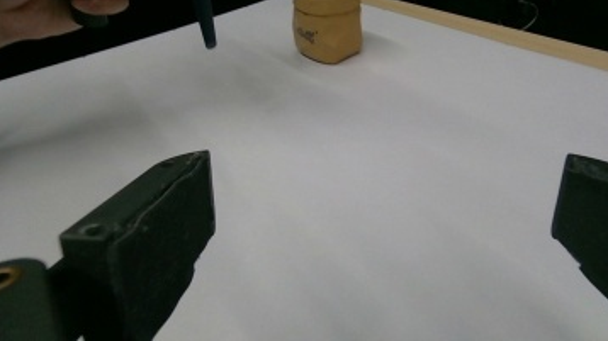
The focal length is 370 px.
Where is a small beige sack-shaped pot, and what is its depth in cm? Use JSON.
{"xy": [326, 9], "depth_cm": 38.8}
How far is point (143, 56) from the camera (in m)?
0.486
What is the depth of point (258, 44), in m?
0.488
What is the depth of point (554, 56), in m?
0.401
